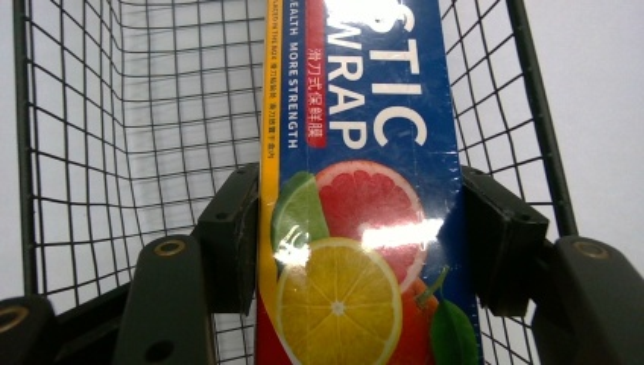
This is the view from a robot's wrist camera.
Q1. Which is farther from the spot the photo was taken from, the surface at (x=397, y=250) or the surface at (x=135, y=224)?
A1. the surface at (x=135, y=224)

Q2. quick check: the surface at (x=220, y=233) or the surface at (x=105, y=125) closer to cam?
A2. the surface at (x=220, y=233)

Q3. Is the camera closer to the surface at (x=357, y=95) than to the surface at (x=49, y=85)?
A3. yes

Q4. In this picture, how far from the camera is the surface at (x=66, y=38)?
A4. 17.3 cm

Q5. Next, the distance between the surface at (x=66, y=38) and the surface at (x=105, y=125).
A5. 5.4 cm

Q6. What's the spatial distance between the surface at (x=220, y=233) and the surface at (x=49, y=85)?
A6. 17.1 cm

